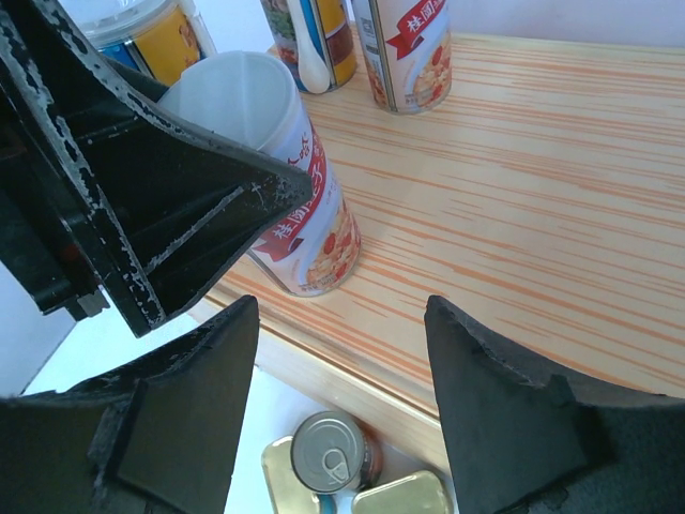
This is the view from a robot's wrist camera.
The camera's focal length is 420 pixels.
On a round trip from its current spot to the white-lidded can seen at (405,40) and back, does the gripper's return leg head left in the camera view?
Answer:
yes
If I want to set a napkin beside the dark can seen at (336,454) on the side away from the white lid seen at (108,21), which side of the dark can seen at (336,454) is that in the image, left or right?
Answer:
right
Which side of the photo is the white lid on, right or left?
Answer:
left
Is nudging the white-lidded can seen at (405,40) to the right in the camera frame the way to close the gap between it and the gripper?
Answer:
no
